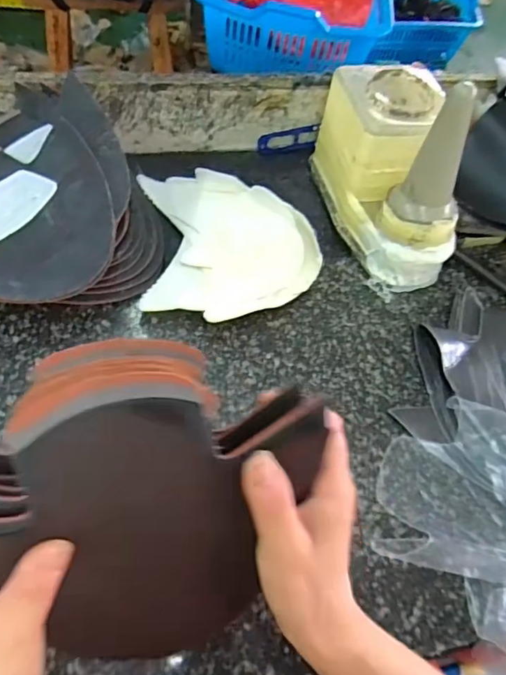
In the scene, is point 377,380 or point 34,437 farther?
point 377,380

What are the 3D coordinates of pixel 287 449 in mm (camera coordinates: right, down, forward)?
(17, 55, 261)

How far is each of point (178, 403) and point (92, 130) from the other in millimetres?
359

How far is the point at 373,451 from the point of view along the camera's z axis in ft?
1.444

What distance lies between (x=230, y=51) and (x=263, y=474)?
1.087 m

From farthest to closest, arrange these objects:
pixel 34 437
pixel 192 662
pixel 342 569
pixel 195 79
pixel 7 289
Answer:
pixel 195 79, pixel 7 289, pixel 192 662, pixel 342 569, pixel 34 437

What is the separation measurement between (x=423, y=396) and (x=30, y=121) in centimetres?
44.9

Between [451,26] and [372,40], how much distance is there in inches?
52.47

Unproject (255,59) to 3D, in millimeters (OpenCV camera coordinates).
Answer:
(6, -584, 1100)

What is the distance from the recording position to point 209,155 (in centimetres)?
62.3

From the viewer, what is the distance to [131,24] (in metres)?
2.012

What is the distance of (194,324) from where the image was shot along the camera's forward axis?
47.8 centimetres

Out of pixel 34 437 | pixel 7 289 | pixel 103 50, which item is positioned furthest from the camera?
pixel 103 50

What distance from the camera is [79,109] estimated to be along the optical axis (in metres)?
0.505

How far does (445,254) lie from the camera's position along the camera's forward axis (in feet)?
1.635

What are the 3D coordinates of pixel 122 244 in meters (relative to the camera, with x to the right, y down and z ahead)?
(-0.120, -0.085, 0.482)

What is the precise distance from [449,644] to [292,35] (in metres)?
1.070

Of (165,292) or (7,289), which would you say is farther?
(165,292)

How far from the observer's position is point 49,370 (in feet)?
0.831

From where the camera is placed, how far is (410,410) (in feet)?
1.511

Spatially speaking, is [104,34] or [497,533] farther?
[104,34]

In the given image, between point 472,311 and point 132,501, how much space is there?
385 millimetres

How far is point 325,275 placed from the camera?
524 mm
